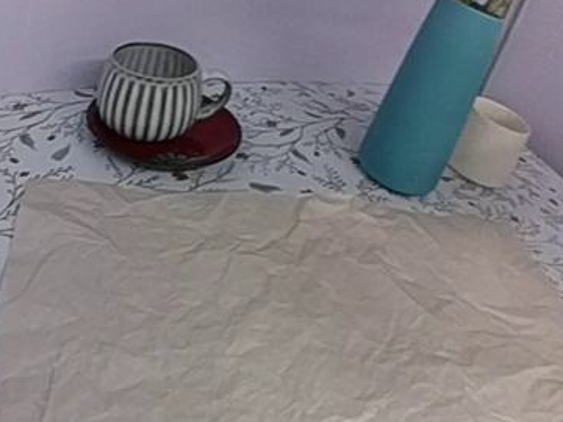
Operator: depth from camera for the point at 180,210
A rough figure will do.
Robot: 0.45 metres
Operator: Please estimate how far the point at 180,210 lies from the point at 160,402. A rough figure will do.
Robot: 0.19 metres
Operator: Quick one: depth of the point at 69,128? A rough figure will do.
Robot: 0.50 metres
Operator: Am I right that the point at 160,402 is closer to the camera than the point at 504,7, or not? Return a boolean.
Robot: true
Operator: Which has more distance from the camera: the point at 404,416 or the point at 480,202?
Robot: the point at 480,202
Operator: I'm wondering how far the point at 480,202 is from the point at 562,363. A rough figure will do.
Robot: 0.25 metres
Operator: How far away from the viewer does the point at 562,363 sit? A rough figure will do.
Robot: 0.42 metres
